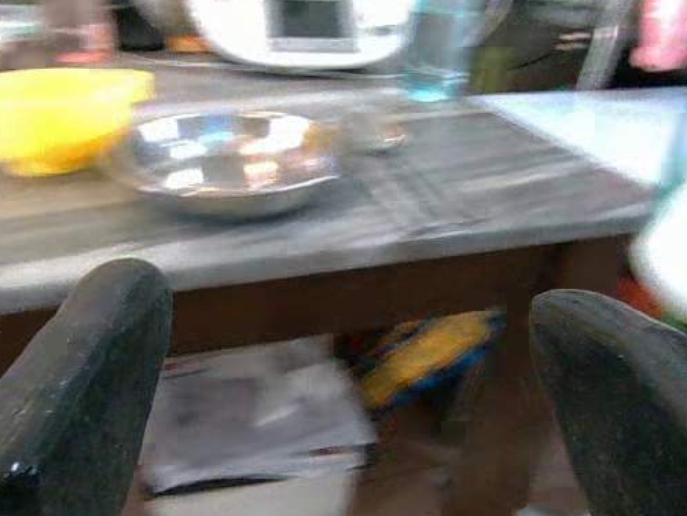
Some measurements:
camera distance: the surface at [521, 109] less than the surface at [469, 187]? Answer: Nope.
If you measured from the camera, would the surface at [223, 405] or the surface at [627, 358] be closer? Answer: The surface at [627, 358].
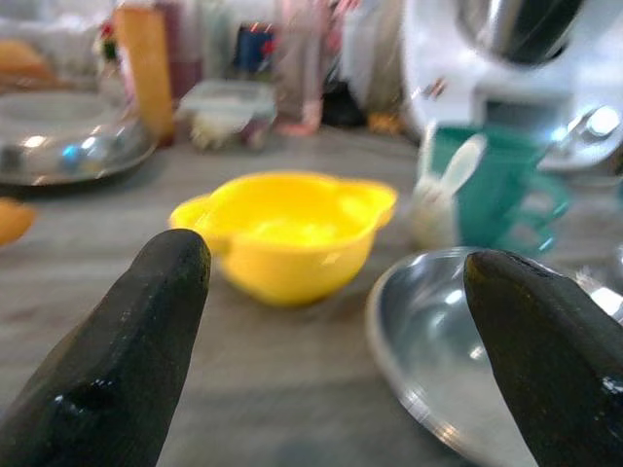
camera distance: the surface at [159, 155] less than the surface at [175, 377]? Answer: Nope.
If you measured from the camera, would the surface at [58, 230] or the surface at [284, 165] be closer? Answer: The surface at [58, 230].
